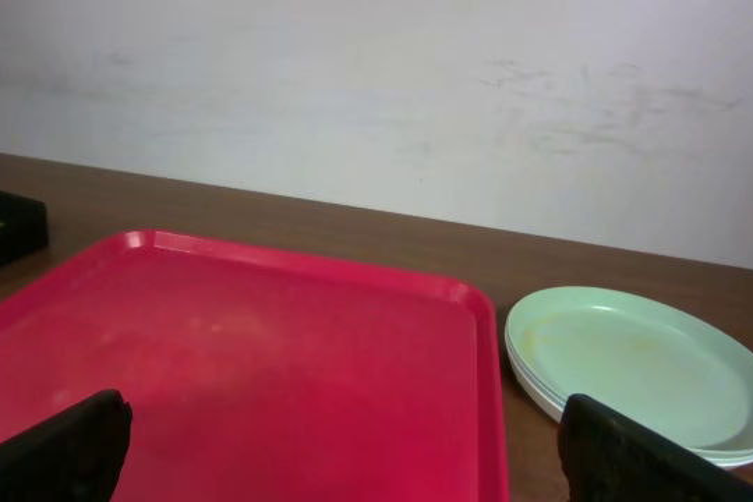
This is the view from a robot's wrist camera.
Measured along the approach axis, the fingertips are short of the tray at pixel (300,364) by 217 millimeters.
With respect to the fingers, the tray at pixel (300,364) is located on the left.
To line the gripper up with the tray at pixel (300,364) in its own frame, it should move 34 millimeters to the left and 161 millimeters down.
